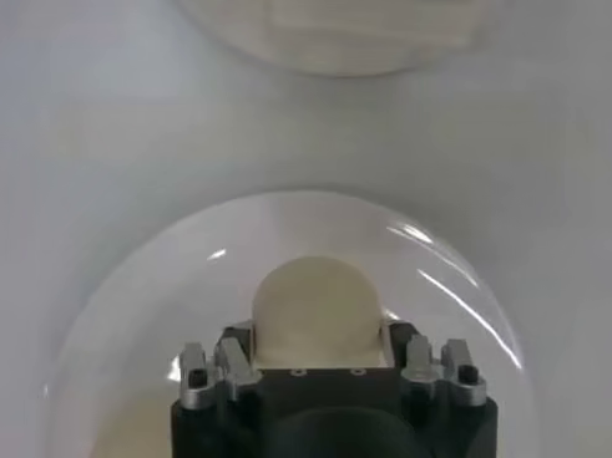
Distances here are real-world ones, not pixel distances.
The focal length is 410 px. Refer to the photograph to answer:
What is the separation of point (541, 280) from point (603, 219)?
0.067 meters

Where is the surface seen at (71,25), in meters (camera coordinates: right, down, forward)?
(-0.155, -0.135, 0.269)

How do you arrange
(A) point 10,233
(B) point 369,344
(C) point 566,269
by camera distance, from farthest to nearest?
(C) point 566,269, (A) point 10,233, (B) point 369,344

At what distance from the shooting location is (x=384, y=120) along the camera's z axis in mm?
288

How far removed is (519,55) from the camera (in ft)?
0.988

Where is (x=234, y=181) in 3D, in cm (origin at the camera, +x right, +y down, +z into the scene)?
(-4.8, -3.2, 27.4)

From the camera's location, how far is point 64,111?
26.6 centimetres

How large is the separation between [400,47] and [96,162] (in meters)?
0.221

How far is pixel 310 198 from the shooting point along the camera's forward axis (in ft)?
0.864

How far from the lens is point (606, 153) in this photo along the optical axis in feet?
0.998

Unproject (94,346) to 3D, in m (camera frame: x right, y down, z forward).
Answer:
(-0.131, 0.073, 0.250)

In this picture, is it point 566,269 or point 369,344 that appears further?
point 566,269

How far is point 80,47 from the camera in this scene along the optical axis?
0.269m

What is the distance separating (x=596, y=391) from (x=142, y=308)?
0.321 meters

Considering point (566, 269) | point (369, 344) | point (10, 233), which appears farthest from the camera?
point (566, 269)

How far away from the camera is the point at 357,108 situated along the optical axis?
286mm

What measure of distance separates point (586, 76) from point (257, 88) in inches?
9.55

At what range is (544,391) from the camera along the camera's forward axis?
0.288 m

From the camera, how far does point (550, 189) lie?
0.977 ft

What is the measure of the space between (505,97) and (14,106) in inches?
13.21

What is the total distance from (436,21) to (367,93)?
0.074 m

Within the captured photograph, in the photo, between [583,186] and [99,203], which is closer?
[99,203]

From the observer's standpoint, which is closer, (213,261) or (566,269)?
(213,261)
